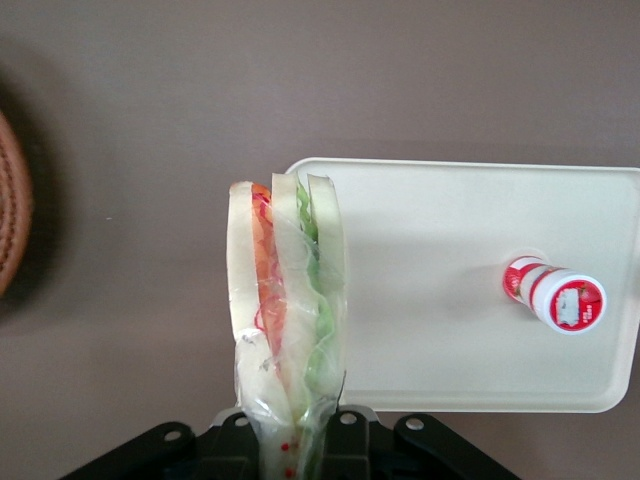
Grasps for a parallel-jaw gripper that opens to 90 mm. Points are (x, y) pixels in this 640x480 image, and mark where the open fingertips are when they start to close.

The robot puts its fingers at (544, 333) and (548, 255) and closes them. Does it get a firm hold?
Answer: Yes

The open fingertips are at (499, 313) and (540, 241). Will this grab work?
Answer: No

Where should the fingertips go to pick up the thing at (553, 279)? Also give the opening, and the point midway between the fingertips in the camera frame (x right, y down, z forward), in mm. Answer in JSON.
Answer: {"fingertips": [[532, 329], [575, 258]], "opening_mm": 75, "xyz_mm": [213, 45, 356]}

